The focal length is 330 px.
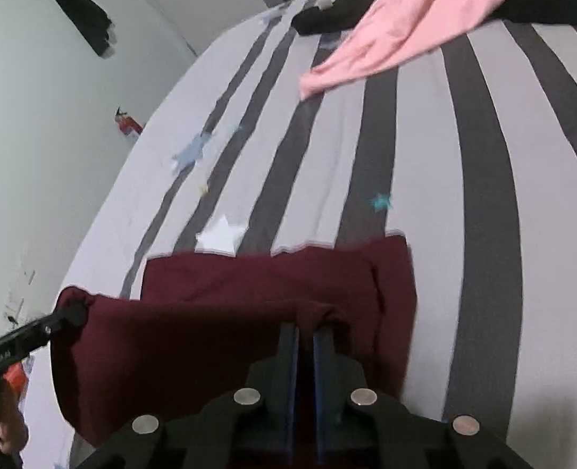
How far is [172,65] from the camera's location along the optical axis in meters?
2.18

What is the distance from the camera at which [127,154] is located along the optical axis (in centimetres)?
193.5

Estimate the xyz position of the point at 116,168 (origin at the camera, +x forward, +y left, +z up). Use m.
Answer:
(1.874, 1.103, 0.423)

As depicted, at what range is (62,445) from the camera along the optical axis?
0.994 ft

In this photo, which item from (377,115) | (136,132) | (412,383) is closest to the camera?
(412,383)

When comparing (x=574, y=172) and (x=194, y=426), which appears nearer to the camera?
(x=194, y=426)

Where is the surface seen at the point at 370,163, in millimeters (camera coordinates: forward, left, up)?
(285, -73, 64)

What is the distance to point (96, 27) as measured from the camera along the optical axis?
5.207ft

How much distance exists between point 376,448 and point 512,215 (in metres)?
0.20

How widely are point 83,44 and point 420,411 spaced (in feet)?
7.91

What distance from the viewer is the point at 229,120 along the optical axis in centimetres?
49.1

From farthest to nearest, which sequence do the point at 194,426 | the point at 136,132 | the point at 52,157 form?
the point at 136,132 → the point at 52,157 → the point at 194,426

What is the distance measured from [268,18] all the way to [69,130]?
4.887 feet

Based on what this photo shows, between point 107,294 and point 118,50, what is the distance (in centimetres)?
214.5

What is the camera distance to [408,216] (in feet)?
0.77

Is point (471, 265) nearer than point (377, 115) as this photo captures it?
Yes

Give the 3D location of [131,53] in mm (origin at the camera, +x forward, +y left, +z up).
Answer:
(1886, 1122, 1278)

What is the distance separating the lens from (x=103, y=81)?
1.74 m

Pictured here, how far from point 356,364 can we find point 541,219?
0.585 feet

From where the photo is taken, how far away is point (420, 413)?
0.16m

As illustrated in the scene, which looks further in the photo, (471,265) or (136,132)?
(136,132)

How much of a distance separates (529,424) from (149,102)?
97.15 inches

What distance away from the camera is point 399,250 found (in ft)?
0.71
